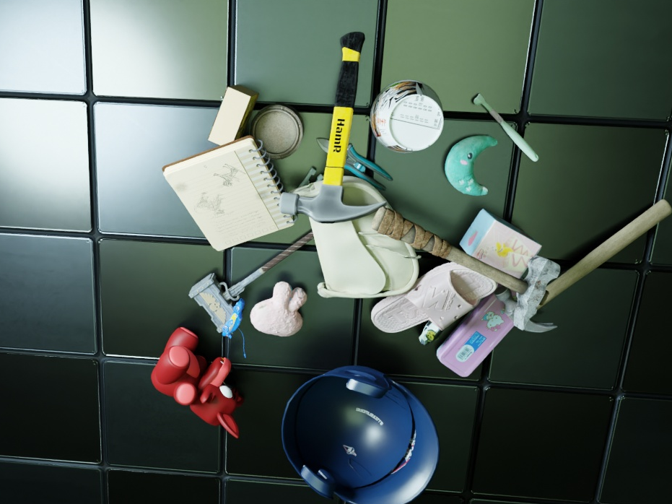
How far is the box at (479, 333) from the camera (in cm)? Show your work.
Edge pixels: (510, 293), (444, 366)
True size: about 18.1 cm
Apparent size = sqrt((510 - 444)^2 + (366 - 293)^2) = 98 px
Focal length: about 660 px
Distance = focal length * true size / apparent size = 660 * 18.1 / 98 = 121.9 cm
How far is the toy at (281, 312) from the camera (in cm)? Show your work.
Edge pixels: (249, 317), (302, 317)
True size: about 9.7 cm
Apparent size = 302 - 249 = 53 px
Distance = focal length * true size / apparent size = 660 * 9.7 / 53 = 120.8 cm
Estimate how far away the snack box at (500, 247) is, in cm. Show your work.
Edge pixels: (466, 231), (527, 268)
True size: about 12.3 cm
Apparent size = sqrt((527 - 466)^2 + (268 - 231)^2) = 71 px
Distance = focal length * true size / apparent size = 660 * 12.3 / 71 = 114.3 cm
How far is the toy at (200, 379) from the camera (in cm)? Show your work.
Edge pixels: (151, 372), (238, 430)
True size: about 19.5 cm
Apparent size = sqrt((238 - 151)^2 + (430 - 372)^2) = 105 px
Distance = focal length * true size / apparent size = 660 * 19.5 / 105 = 122.6 cm
